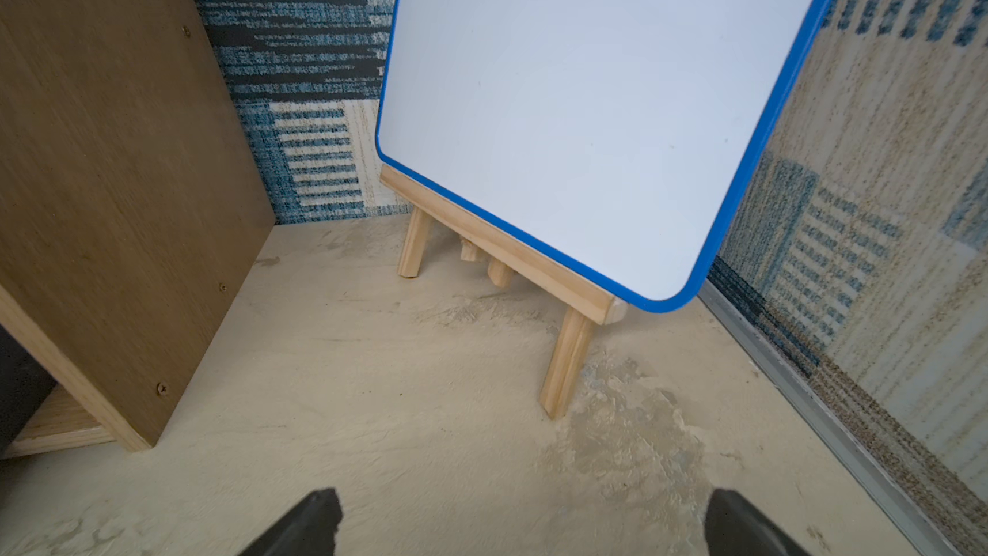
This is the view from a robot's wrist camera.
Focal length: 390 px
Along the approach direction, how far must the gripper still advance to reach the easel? 10.8 cm.
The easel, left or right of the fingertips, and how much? Right by 3.4 cm.
